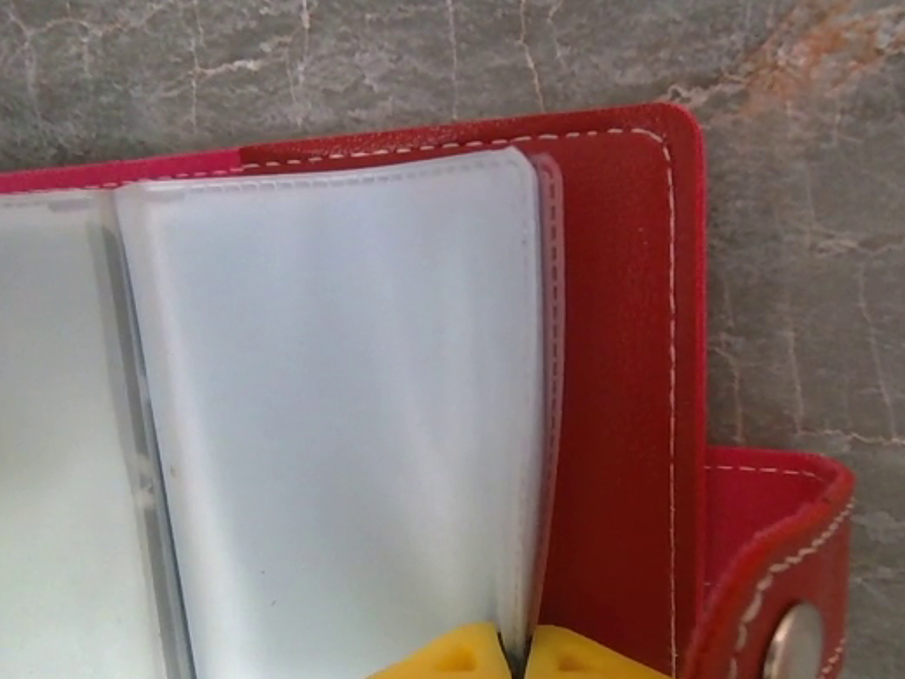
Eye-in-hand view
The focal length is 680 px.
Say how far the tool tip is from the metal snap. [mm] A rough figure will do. 47 millimetres.
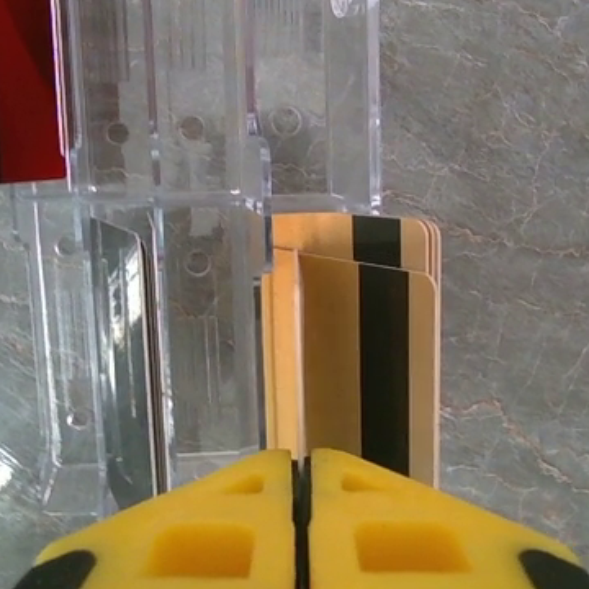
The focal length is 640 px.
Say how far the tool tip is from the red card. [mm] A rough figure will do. 149 millimetres.
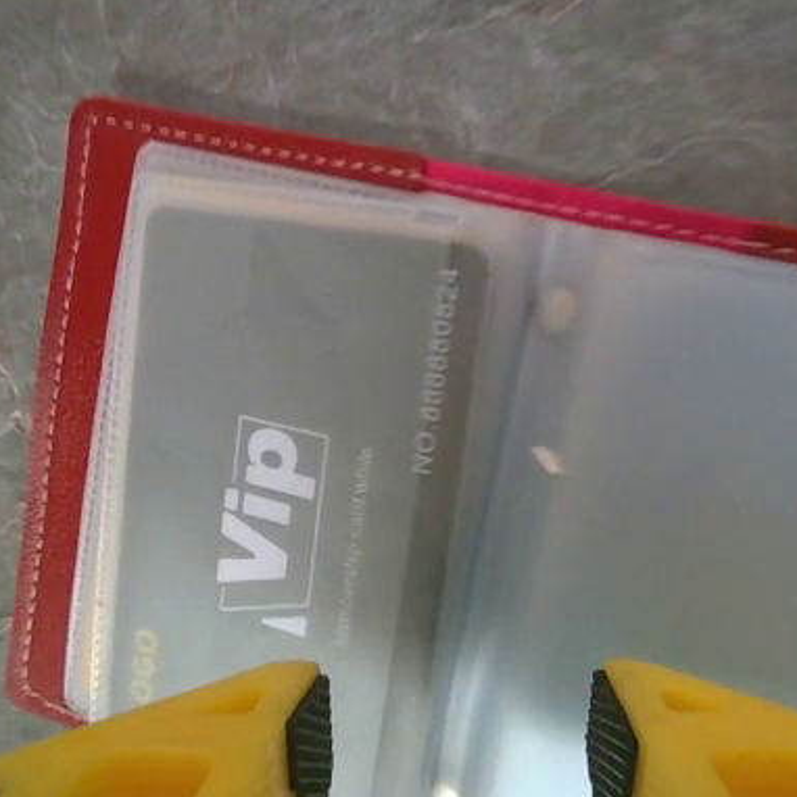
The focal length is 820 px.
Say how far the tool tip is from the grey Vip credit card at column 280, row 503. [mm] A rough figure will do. 39 millimetres.
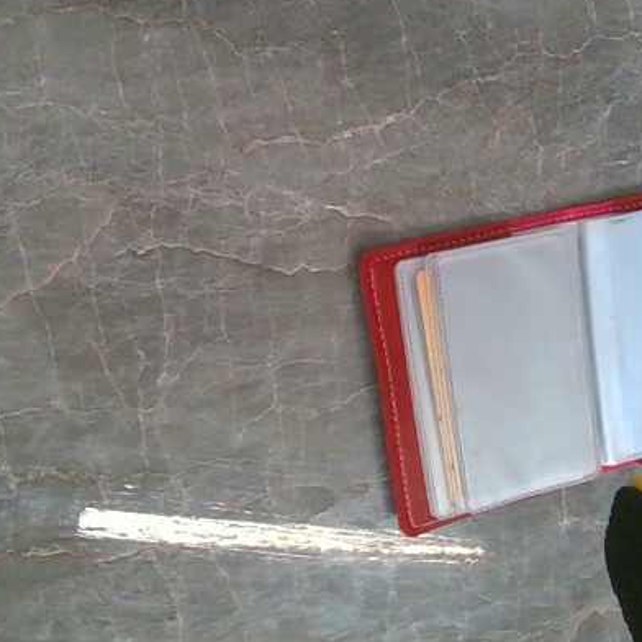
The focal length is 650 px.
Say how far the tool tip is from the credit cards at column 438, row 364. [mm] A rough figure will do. 140 millimetres.
